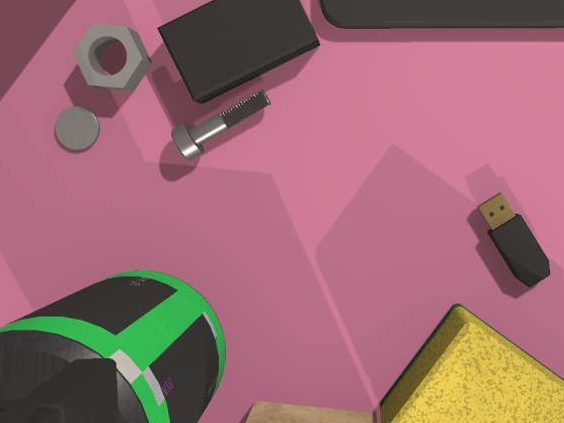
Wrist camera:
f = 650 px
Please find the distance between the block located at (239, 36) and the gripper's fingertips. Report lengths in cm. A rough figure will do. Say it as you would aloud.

eighteen centimetres

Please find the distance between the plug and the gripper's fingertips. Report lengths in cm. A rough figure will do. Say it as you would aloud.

sixteen centimetres

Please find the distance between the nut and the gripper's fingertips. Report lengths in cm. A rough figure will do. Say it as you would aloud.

twenty-one centimetres

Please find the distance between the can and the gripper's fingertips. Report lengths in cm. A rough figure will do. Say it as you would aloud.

eleven centimetres

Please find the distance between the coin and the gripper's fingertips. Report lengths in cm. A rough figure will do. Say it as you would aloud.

twenty centimetres

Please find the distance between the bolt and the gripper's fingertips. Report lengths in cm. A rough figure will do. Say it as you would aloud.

seventeen centimetres

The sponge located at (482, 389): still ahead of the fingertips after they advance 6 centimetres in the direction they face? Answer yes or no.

yes

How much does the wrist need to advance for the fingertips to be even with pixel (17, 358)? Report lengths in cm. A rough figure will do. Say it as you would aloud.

four centimetres

